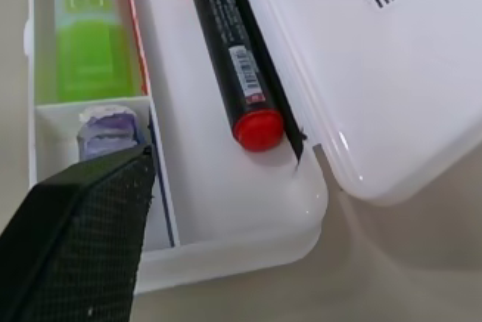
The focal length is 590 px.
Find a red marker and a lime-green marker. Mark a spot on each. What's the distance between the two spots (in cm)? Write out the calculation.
Red marker: pixel (230, 43), depth ≈ 20.9 cm
Lime-green marker: pixel (87, 12), depth ≈ 21.3 cm
Gap across the image ≈ 5.4 cm
Depth gap = 21.3 − 20.9 = 0.4 cm
Total distance = √(gap across the image² + depth gap²) = √(5.4² + 0.4²) = 5.4 cm
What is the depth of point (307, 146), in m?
0.18
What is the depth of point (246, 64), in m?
0.20
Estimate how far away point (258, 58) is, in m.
0.21
